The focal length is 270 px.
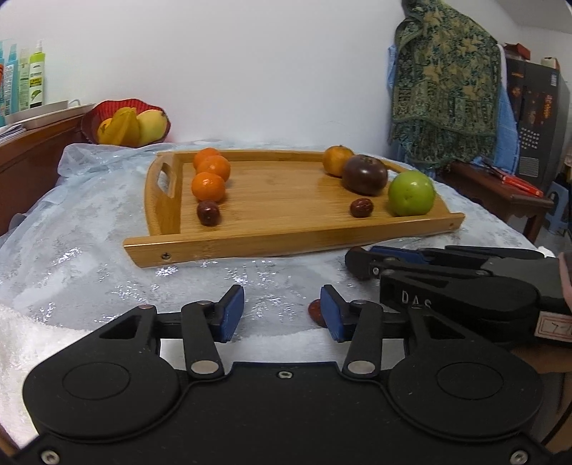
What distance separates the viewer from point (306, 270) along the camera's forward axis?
0.22 meters

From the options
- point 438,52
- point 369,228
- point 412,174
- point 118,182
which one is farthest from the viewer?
point 438,52

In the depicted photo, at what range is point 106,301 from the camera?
0.15 meters

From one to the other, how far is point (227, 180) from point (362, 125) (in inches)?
25.46

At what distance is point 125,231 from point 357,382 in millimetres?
245

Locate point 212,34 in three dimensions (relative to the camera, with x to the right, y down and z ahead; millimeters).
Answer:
(-195, -516, 569)

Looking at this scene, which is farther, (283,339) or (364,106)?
(364,106)

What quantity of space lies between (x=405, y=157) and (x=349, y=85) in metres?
0.29

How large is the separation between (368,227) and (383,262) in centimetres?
7.4

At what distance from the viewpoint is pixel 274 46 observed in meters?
0.63

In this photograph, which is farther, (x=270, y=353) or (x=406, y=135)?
(x=406, y=135)

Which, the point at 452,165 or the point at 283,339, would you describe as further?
the point at 452,165

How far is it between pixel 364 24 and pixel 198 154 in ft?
2.38

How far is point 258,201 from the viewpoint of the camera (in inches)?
11.72

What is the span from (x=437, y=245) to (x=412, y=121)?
59.1 cm

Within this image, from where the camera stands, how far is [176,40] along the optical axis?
1.795ft

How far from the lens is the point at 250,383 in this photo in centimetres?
5.6

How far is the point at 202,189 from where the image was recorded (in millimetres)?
264

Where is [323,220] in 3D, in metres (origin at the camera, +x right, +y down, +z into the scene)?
(0.039, -0.005, 0.275)

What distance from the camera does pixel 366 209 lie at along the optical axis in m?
0.28

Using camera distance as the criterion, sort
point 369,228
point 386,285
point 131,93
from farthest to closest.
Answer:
point 131,93, point 369,228, point 386,285

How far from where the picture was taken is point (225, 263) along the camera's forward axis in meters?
0.20

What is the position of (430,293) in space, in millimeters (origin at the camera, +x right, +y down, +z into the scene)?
(67, 31, 107)
